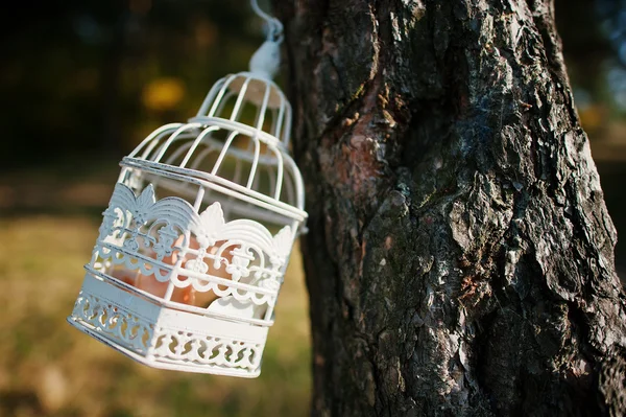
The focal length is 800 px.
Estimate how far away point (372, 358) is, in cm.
61.2
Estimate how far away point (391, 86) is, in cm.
61.7
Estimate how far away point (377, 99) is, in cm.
62.1
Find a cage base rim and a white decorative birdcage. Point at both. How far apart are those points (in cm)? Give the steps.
Cage base rim: pixel (158, 364), depth: about 55.9 cm
White decorative birdcage: pixel (199, 234), depth: about 56.2 cm
Difference across the image: about 9.4 cm
Depth difference = 56.2 - 55.9 = 0.3 cm
Distance = sqrt(difference across the image^2 + depth difference^2) = sqrt(9.4^2 + 0.3^2) = 9.4 cm
